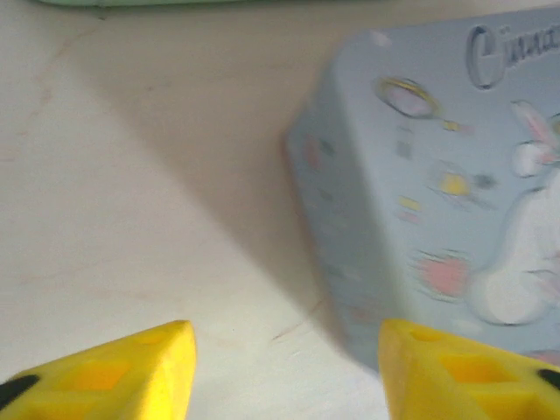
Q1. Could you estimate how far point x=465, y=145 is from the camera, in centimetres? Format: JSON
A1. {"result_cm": 10.9}

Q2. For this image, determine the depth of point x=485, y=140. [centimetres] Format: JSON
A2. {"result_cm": 11.1}

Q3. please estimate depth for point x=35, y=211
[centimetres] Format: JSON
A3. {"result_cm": 14.2}

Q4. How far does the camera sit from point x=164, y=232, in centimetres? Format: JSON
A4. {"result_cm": 15.4}

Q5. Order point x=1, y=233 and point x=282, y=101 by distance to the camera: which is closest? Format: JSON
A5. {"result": "point x=1, y=233"}

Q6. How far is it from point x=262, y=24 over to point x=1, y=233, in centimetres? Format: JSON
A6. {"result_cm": 15.4}

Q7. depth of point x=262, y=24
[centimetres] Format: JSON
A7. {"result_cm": 17.9}

